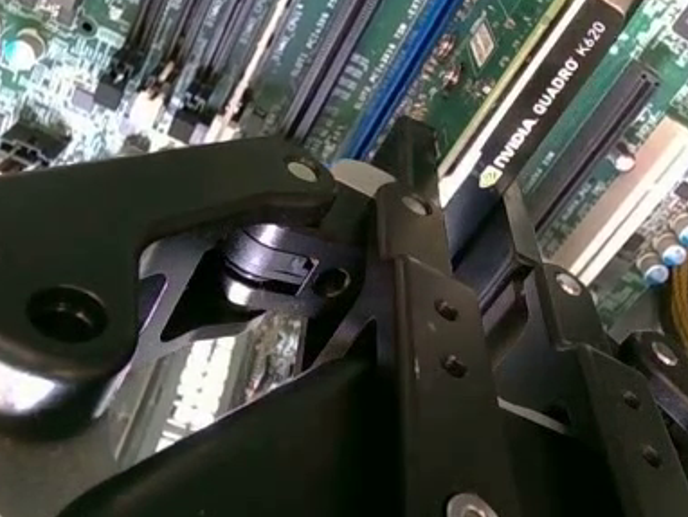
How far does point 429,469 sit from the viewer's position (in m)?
0.067

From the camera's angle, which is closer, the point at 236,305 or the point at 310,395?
the point at 310,395

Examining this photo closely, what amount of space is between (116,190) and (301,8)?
12.3 centimetres

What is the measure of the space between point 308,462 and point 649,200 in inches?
6.61

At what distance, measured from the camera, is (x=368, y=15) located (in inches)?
7.53

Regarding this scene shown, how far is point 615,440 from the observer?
3.24 inches

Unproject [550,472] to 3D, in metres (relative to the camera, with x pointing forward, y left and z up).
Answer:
(0.082, -0.024, -0.025)

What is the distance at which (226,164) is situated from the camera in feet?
0.332

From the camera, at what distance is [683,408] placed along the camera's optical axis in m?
0.105

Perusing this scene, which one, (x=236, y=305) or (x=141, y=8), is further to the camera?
(x=141, y=8)

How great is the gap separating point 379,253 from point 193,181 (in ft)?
0.088

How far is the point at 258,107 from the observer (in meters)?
0.210

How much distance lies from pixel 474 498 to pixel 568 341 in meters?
0.045

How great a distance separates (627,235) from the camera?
8.38 inches

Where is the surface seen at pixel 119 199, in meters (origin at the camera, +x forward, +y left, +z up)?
(0.086, 0.026, 0.007)

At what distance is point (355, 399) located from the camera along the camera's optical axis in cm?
8.2

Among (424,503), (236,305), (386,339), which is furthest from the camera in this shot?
(236,305)

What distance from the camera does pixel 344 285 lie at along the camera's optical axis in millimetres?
112

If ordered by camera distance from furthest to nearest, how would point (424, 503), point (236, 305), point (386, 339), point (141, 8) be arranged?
point (141, 8) > point (236, 305) > point (386, 339) > point (424, 503)

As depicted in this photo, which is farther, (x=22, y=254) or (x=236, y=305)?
(x=236, y=305)

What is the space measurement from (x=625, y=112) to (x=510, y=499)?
6.13 inches

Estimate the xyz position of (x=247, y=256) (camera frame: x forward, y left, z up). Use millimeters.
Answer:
(104, 14, 0)

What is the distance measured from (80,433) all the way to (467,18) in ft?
0.382
